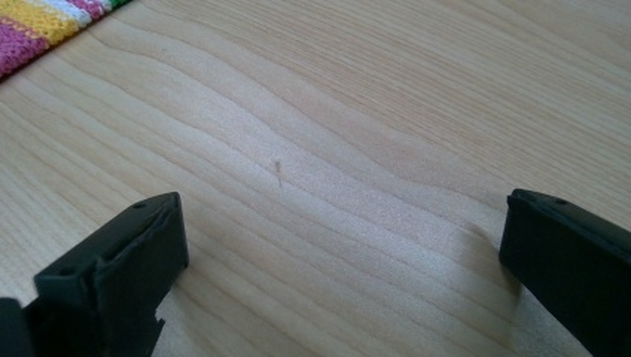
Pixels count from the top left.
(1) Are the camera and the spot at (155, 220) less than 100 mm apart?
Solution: Yes
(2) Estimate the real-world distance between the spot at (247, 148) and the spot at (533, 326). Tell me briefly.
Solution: Straight line: 104 mm.
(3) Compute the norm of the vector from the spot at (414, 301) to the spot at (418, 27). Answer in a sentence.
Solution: It comes to 115 mm.
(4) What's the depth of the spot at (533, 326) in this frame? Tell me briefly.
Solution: Roughly 91 mm from the viewpoint.
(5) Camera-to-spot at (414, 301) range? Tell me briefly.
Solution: Estimated at 95 mm.
